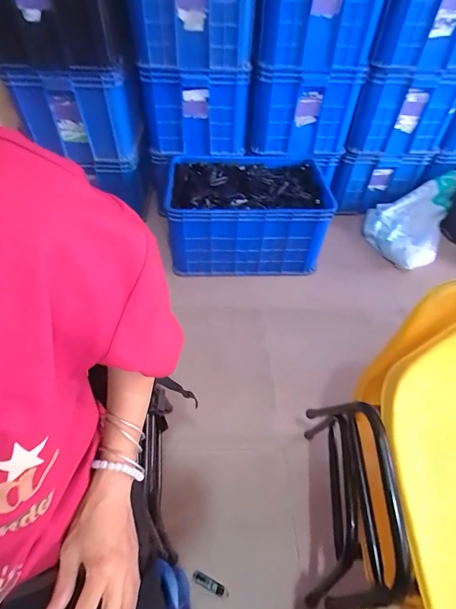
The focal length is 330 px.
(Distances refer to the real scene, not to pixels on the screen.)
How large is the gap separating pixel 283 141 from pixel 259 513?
4.186ft

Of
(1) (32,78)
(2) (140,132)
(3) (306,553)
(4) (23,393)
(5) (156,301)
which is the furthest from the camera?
(2) (140,132)

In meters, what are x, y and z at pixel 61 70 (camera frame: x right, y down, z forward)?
(-0.506, -0.709, 0.988)

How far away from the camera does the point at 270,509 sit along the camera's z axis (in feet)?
2.727

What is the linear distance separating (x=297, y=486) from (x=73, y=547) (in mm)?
659

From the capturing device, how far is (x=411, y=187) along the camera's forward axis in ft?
4.633

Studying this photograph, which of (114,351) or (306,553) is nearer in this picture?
(114,351)

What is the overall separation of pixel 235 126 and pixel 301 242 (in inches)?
19.96

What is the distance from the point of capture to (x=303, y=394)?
1.031 metres

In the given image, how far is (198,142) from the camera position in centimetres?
127.2

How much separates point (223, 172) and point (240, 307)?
1.671 feet

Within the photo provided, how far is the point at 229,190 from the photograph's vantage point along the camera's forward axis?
1.160 meters

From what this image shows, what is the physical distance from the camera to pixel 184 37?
3.404 feet

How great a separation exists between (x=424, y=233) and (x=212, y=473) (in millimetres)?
1305

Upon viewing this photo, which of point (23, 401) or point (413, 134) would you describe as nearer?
point (23, 401)

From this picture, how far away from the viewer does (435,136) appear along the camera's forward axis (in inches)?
48.89

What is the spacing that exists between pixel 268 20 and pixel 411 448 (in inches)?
52.35

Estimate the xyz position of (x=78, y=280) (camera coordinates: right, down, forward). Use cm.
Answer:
(-9.3, -1.5, 20.1)

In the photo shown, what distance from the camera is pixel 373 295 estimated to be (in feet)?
4.278

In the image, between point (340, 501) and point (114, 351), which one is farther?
point (340, 501)

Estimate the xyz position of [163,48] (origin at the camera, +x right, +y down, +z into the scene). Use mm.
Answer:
(-209, -833, 1060)

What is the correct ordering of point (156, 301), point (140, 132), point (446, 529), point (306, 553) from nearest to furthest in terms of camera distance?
point (156, 301) → point (446, 529) → point (306, 553) → point (140, 132)

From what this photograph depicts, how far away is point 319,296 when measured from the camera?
1.341 metres
